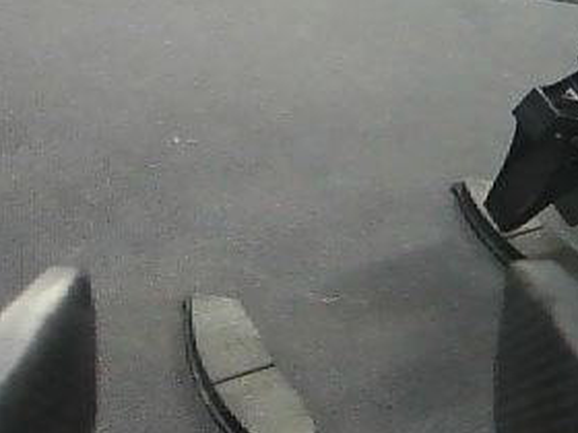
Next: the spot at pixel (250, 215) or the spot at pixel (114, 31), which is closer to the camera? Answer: the spot at pixel (250, 215)
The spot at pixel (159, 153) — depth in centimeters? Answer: roughly 60.5cm
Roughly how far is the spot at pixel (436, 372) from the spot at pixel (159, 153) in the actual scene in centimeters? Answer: roughly 21.2cm
